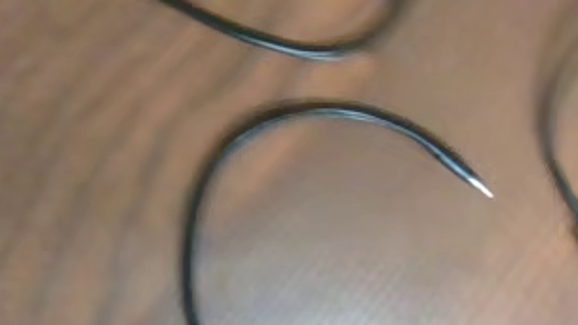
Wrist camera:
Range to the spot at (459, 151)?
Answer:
27.8 centimetres
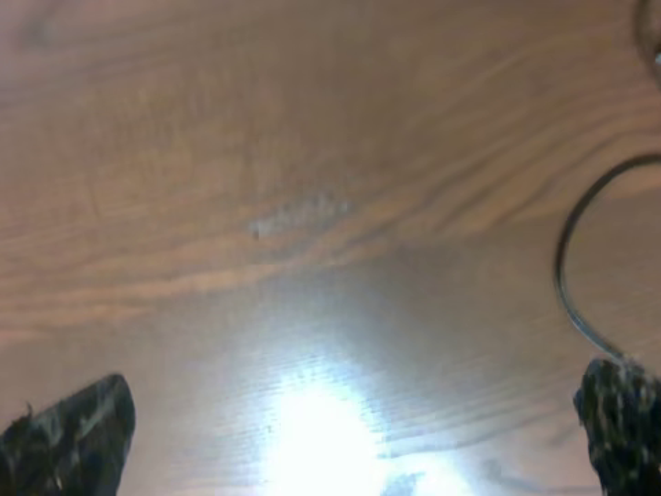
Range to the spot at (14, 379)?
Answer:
40.8 centimetres
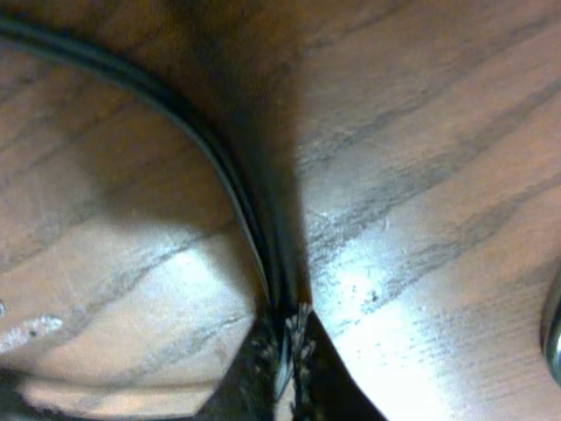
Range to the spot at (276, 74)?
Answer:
6.0 centimetres
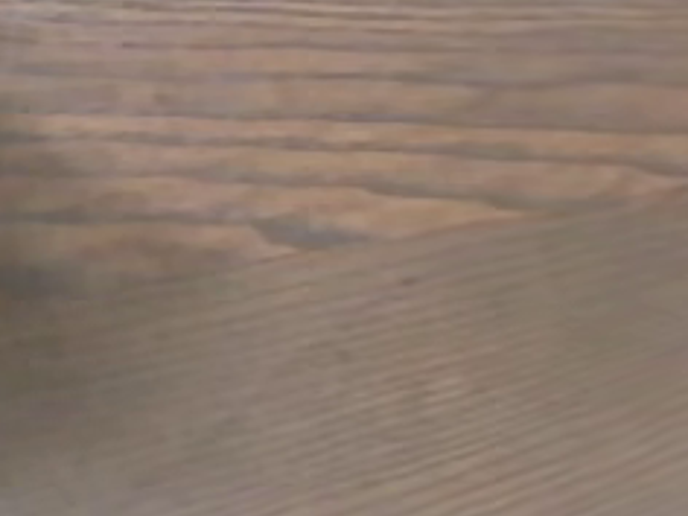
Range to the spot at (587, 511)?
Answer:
31.7 centimetres
